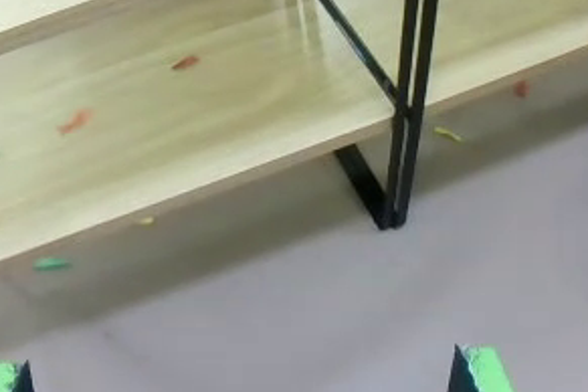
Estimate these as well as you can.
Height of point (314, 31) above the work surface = 158 millimeters
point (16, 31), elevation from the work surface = 336 millimeters
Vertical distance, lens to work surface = 570 millimeters
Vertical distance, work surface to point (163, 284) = 0 millimeters
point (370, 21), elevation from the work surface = 158 millimeters
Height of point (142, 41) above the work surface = 158 millimeters
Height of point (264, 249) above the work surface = 0 millimeters
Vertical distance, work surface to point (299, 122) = 160 millimeters
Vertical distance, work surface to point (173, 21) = 159 millimeters
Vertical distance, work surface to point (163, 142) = 159 millimeters
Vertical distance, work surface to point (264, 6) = 158 millimeters
